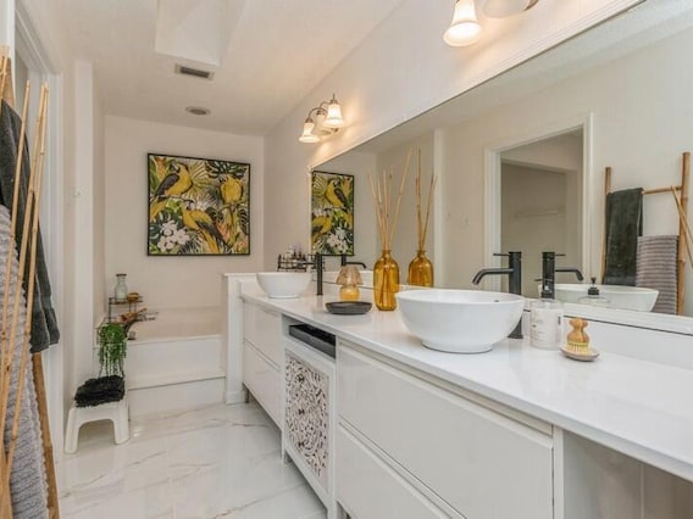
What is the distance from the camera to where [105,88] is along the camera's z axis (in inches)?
114

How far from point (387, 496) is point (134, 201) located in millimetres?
3497

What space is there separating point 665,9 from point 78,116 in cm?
299

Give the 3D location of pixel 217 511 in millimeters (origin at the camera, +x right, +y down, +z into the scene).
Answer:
(-536, 1050, 1563)

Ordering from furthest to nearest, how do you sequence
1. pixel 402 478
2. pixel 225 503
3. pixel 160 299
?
pixel 160 299 → pixel 225 503 → pixel 402 478

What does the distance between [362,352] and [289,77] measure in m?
2.23

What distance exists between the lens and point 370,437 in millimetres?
1185

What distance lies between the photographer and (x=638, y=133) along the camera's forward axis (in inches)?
40.1

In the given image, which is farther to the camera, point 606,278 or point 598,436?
point 606,278

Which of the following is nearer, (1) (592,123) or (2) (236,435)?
(1) (592,123)

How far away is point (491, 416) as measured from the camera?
79 centimetres

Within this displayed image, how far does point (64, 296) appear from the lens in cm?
204

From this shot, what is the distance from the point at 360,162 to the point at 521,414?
5.96 ft

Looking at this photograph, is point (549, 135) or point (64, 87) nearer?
point (549, 135)

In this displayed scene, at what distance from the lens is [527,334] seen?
1.27 metres

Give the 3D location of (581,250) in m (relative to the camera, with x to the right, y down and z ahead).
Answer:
(0.72, -0.03, 1.16)

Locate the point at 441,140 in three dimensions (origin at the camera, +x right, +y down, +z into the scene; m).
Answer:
(0.43, -0.54, 1.72)

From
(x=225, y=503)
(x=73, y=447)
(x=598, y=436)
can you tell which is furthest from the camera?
(x=73, y=447)

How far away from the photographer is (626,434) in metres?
0.59

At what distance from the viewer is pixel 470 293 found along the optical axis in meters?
1.38

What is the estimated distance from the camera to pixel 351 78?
2.36 metres

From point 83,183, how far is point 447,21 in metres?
2.37

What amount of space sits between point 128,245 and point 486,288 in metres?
3.33
